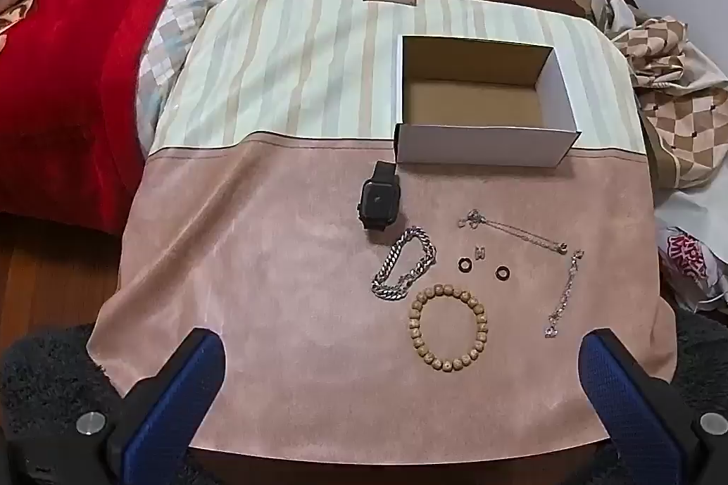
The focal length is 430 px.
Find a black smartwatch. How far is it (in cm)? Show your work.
Pixel: (379, 203)
Opposite edges: (374, 229), (386, 161)
Size in pixels = √((386 − 374)² + (229 − 161)²) = 69 px
Real size ≈ 6.6 cm
Distance = focal length × real size ÷ size in pixels = 430 × 6.6 ÷ 69 = 41.1 cm
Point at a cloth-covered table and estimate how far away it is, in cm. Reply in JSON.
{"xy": [270, 291], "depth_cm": 38.6}
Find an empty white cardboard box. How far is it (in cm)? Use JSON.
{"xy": [484, 145], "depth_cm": 41.7}
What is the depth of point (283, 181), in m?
0.433
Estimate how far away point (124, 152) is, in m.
0.484
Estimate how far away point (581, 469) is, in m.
0.326
